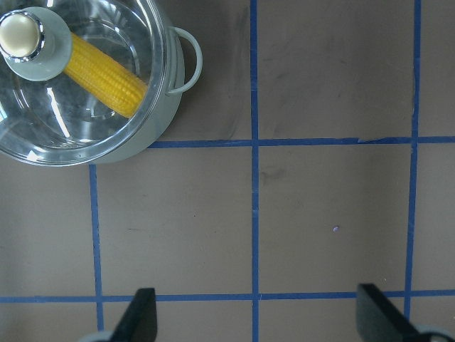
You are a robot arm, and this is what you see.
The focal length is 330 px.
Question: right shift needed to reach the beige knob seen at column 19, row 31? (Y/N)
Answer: N

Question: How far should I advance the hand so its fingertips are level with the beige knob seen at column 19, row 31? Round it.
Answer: 14cm or so.

